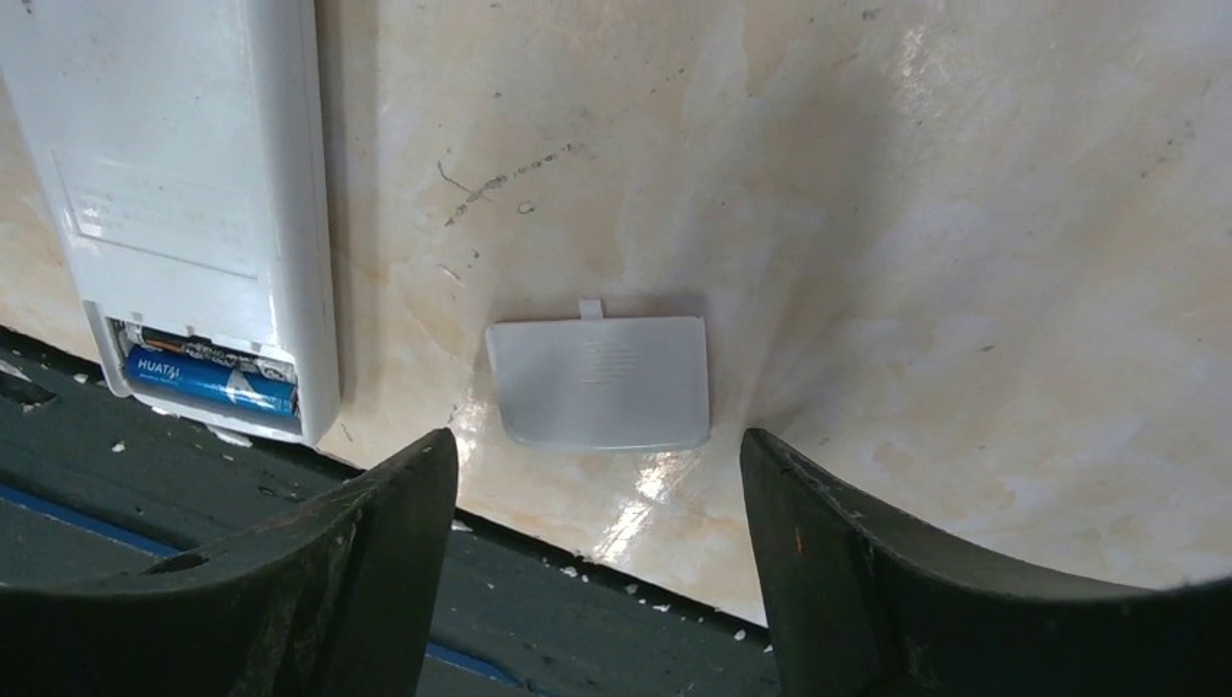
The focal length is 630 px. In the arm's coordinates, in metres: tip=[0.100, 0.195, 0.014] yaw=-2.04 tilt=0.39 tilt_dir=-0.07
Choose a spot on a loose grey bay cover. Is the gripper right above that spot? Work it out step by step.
Loose grey bay cover: pixel (602, 382)
Spot straight below the gripper: (603, 424)
Offset right in the picture ~ -0.001 m
Offset up in the picture ~ 0.012 m
Picture right, in the arm's axes = (cos(yaw), sin(yaw)) = (cos(-2.04), sin(-2.04)) = (-0.452, -0.892)
Picture up, in the arm's axes = (-sin(yaw), cos(yaw)) = (0.892, -0.452)
Move = offset right * picture right + offset up * picture up = -0.001 * (-0.452, -0.892) + 0.012 * (0.892, -0.452) = (0.011, -0.005) m
Goal = tip + move = (0.100, 0.195) + (0.011, -0.005) = (0.111, 0.190) m
Distance to move = sqrt(0.011**2 + (-0.005)**2) = 0.012 m
Lined up (within 0.02 m)? 0.012 < 0.02, so yes
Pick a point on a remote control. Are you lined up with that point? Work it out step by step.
Remote control: pixel (175, 190)
Spot straight below the gripper: (603, 424)
Offset right in the picture ~ -0.078 m
Offset up in the picture ~ 0.059 m
Picture right, in the arm's axes = (cos(yaw), sin(yaw)) = (cos(-2.04), sin(-2.04)) = (-0.452, -0.892)
Picture up, in the arm's axes = (-sin(yaw), cos(yaw)) = (0.892, -0.452)
Move = offset right * picture right + offset up * picture up = -0.078 * (-0.452, -0.892) + 0.059 * (0.892, -0.452) = (0.088, 0.043) m
Goal = tip + move = (0.100, 0.195) + (0.088, 0.043) = (0.188, 0.238) m
Distance to move = sqrt(0.088**2 + 0.043**2) = 0.098 m
Lined up (within 0.02 m)? 0.098 >= 0.02, so no
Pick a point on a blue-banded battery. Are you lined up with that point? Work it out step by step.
Blue-banded battery: pixel (211, 382)
Spot straight below the gripper: (603, 424)
Offset right in the picture ~ -0.093 m
Offset up in the picture ~ 0.011 m
Picture right, in the arm's axes = (cos(yaw), sin(yaw)) = (cos(-2.04), sin(-2.04)) = (-0.452, -0.892)
Picture up, in the arm's axes = (-sin(yaw), cos(yaw)) = (0.892, -0.452)
Move = offset right * picture right + offset up * picture up = -0.093 * (-0.452, -0.892) + 0.011 * (0.892, -0.452) = (0.052, 0.078) m
Goal = tip + move = (0.100, 0.195) + (0.052, 0.078) = (0.152, 0.273) m
Distance to move = sqrt(0.052**2 + 0.078**2) = 0.094 m
Lined up (within 0.02 m)? 0.094 >= 0.02, so no
